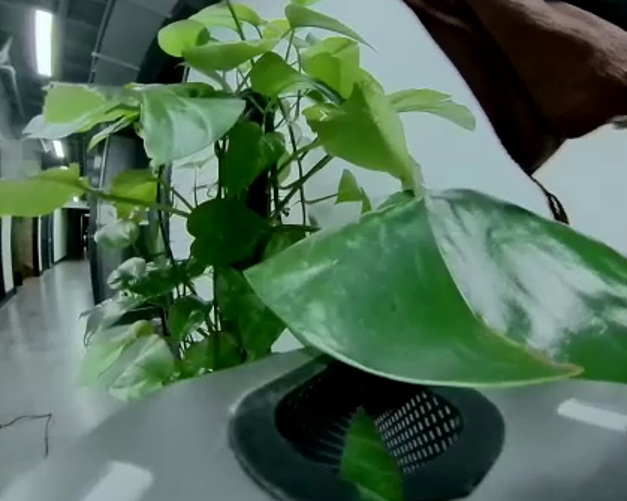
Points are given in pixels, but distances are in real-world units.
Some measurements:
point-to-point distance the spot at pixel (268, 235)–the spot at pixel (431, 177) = 401 millimetres
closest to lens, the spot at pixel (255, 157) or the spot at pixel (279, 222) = The spot at pixel (255, 157)
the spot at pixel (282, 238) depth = 353 millimetres
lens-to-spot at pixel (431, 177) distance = 470 millimetres
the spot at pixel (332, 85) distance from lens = 197 millimetres
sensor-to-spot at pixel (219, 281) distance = 284 millimetres
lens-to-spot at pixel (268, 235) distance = 333 millimetres
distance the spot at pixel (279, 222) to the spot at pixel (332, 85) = 233 millimetres
